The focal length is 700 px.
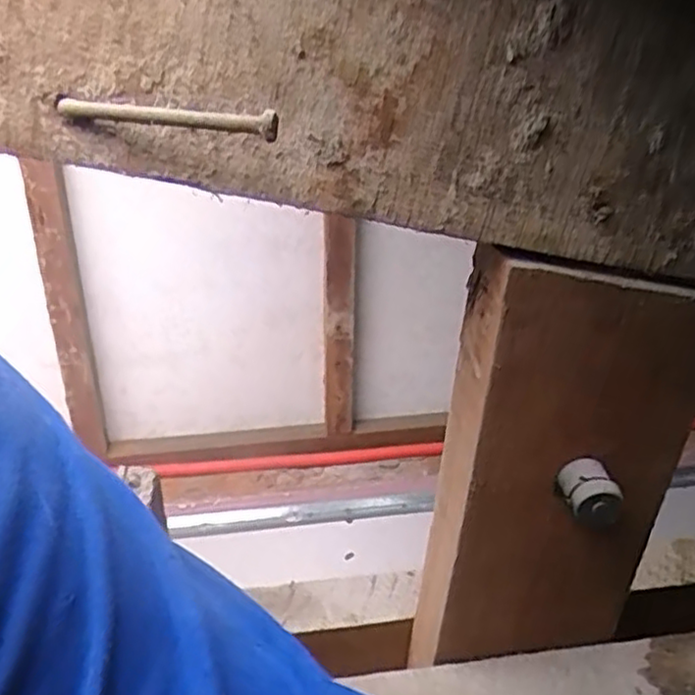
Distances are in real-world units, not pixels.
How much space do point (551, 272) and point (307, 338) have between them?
0.919 metres

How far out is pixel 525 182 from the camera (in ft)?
0.892

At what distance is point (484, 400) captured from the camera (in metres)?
0.328

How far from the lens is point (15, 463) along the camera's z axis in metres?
0.145

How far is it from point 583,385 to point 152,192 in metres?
0.910

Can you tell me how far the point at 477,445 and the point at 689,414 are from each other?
104 mm

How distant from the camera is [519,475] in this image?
35.5 cm

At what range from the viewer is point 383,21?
244mm

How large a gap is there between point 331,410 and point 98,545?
3.645 feet

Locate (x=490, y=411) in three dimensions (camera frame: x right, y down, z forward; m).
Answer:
(0.067, 0.030, 0.331)

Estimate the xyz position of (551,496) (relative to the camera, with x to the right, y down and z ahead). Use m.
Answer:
(0.105, 0.076, 0.361)

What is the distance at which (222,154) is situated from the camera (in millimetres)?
253

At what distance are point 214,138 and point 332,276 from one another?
2.867 feet

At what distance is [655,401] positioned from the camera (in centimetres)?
33.7

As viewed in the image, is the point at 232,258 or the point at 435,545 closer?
the point at 435,545

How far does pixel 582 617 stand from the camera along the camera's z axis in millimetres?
418

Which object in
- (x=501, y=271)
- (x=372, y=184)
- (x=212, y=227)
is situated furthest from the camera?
(x=212, y=227)

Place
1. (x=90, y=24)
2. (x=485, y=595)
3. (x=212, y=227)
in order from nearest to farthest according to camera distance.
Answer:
(x=90, y=24), (x=485, y=595), (x=212, y=227)

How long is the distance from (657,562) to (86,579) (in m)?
0.476

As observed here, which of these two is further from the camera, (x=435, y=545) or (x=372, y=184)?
(x=435, y=545)

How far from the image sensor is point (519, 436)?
13.42 inches

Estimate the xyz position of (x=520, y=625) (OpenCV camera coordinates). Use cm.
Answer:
(10.2, 16.4, 41.4)
